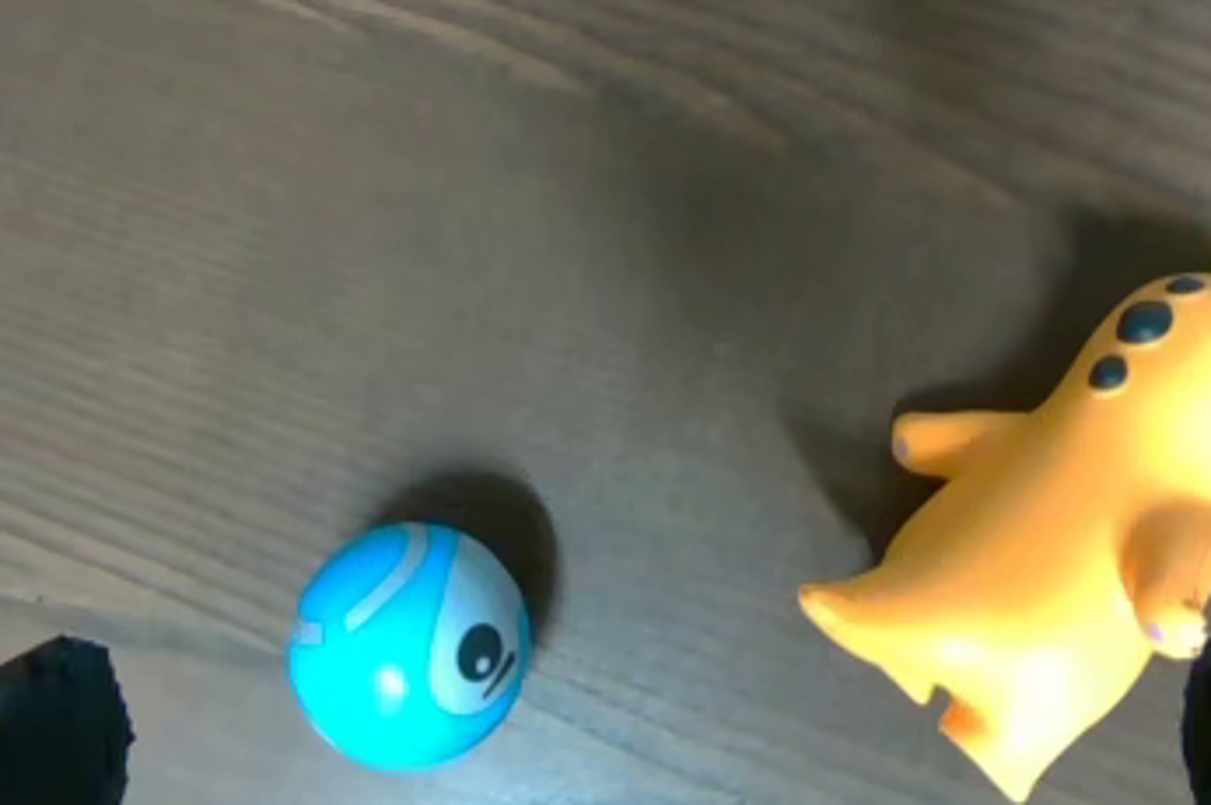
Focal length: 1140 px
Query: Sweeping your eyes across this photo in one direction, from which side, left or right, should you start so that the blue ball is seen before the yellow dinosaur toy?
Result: Left
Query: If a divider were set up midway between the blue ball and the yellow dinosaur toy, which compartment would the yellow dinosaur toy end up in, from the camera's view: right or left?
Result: Right
